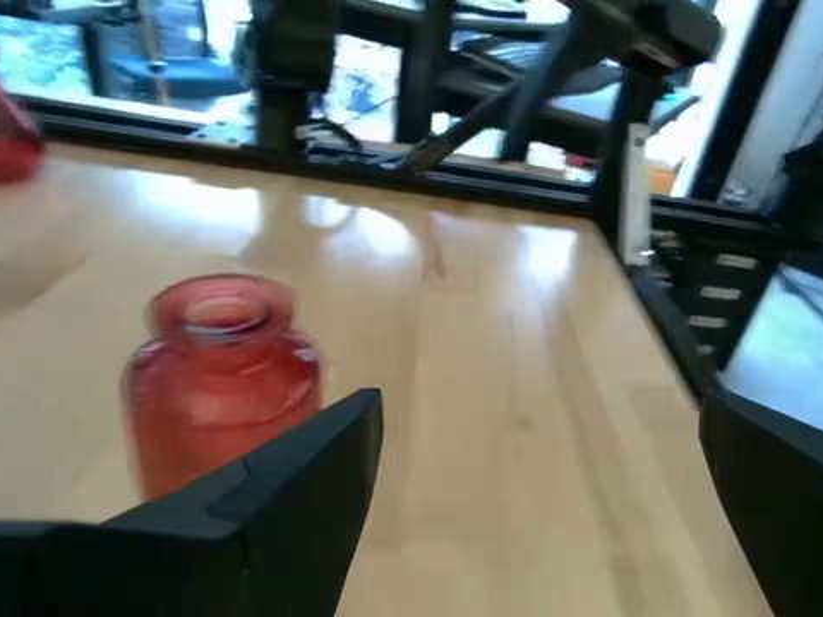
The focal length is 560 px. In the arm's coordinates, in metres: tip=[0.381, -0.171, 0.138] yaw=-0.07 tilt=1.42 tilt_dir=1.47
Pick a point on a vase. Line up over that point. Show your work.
Vase: pixel (216, 386)
Where the gripper would land: below the image
Offset right in the image ≈ -0.079 m
Offset up in the image ≈ 0.038 m
Image right, in the arm's axes = (cos(yaw), sin(yaw)) = (cos(-0.07), sin(-0.07)) = (0.998, -0.070)
Image up, in the arm's axes = (-sin(yaw), cos(yaw)) = (0.070, 0.998)
Move = offset right · image right + offset up · image up = -0.079 · (0.998, -0.070) + 0.038 · (0.070, 0.998) = (-0.076, 0.043) m
Target = tip + move = (0.381, -0.171) + (-0.076, 0.043) = (0.305, -0.128) m
Distance to move = √((-0.076)² + 0.043²) = 0.087 m
Already lined up (within 0.02 m)? 0.087 ≥ 0.02, so no
